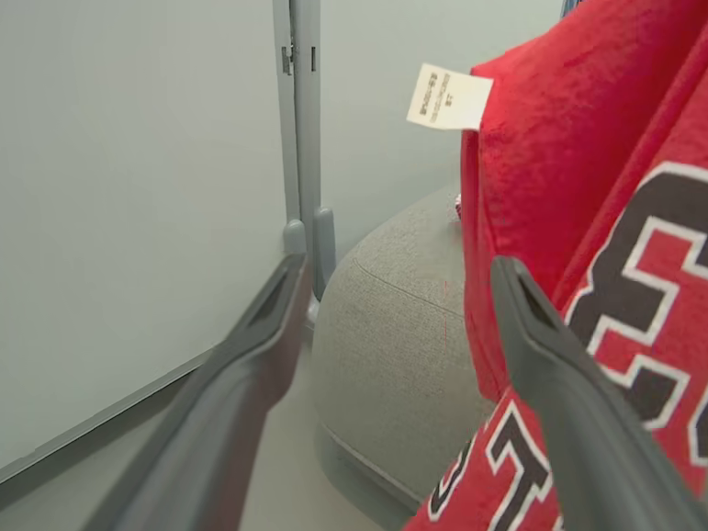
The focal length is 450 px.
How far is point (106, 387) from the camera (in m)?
0.574
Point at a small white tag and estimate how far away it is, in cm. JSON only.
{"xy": [450, 95], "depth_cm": 17.5}
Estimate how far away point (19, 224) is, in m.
0.436
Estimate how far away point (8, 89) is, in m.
0.394
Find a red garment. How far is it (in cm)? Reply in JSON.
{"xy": [630, 156], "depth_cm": 14.6}
